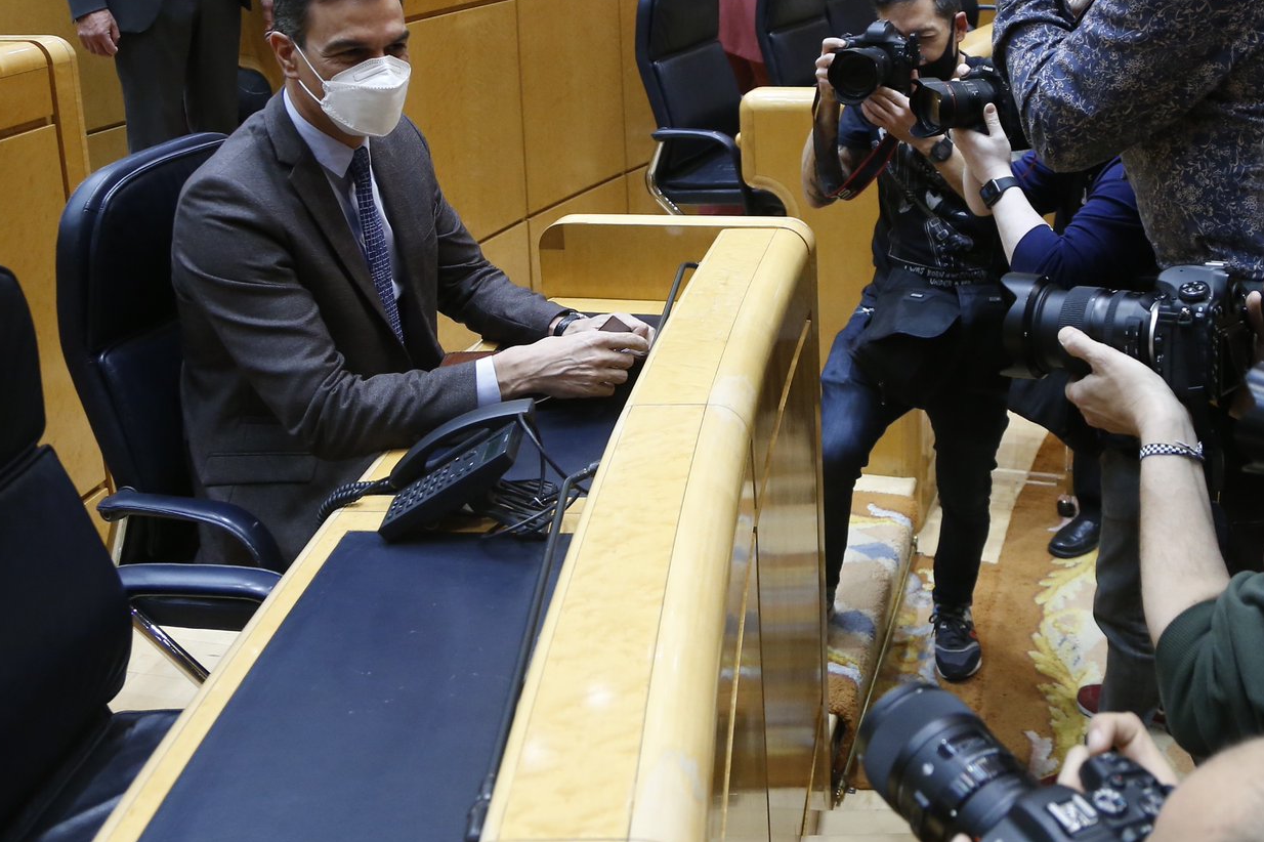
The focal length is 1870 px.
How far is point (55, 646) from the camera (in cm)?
178.6
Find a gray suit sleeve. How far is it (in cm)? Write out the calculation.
Location: (296, 335)
Endpoints: (176, 218), (407, 443)
Size in pixels = √((407 - 176)² + (443 - 218)²) = 322 px
Physical size ≈ 37.4 cm
Depth = focal length × physical size / size in pixels = 1870 × 37.4 / 322 = 217.2 cm
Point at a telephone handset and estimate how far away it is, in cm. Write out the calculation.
Location: (453, 467)
Endpoints: (380, 528), (531, 405)
Size in pixels = √((531 - 380)² + (528 - 405)²) = 195 px
Physical size ≈ 18.7 cm
Depth = focal length × physical size / size in pixels = 1870 × 18.7 / 195 = 179.3 cm
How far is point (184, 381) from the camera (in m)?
2.260
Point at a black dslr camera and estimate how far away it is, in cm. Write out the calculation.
Location: (1139, 329)
Endpoints: (1007, 321), (1252, 337)
Size in pixels = √((1252 - 1007)² + (337 - 321)²) = 246 px
Physical size ≈ 21.9 cm
Depth = focal length × physical size / size in pixels = 1870 × 21.9 / 246 = 166.5 cm
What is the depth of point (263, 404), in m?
2.240
